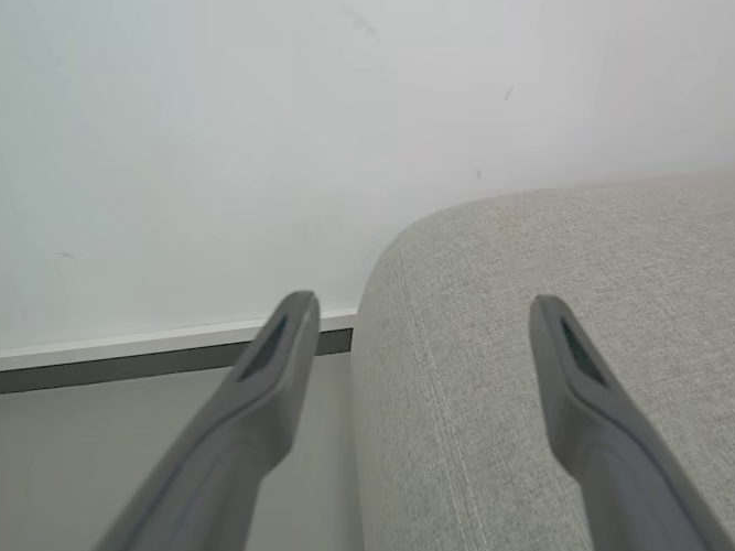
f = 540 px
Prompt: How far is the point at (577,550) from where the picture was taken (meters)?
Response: about 0.184 m

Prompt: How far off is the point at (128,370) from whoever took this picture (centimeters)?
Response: about 72.3 cm

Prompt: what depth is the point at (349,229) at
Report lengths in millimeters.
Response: about 646 mm

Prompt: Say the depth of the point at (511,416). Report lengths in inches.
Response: about 9.2 in

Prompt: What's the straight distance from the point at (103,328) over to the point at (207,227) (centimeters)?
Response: about 19.3 cm

